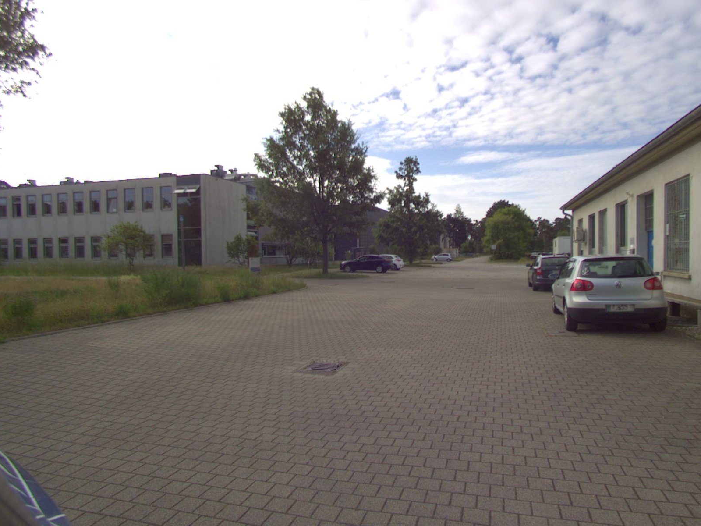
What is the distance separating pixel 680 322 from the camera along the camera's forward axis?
335 inches

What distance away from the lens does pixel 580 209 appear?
76.4 ft

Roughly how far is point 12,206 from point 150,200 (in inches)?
521

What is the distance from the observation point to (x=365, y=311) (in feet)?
38.2

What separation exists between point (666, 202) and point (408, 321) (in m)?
7.52

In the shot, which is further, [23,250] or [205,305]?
[23,250]

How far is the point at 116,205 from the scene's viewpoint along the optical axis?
39.1m

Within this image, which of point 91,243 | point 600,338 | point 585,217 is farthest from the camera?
point 91,243

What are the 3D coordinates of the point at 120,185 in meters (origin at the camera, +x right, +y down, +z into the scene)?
(-20.13, -6.61, 39.07)

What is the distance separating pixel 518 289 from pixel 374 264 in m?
17.5

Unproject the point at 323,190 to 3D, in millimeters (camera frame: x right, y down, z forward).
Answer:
(-1617, -4424, 27333)

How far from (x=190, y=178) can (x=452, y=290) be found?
26299mm

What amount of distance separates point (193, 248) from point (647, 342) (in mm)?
37672

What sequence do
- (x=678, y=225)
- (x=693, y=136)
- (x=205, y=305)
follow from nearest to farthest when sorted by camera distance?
(x=693, y=136) → (x=678, y=225) → (x=205, y=305)

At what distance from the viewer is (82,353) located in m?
6.90

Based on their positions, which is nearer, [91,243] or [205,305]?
[205,305]

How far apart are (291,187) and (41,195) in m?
30.2

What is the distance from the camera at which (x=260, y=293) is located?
52.5ft

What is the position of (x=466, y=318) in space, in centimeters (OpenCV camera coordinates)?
(281, 129, 1043)

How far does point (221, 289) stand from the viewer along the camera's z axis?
1420 centimetres

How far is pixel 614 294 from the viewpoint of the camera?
25.6 ft

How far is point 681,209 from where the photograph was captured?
10.4 meters

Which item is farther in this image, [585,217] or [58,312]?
[585,217]
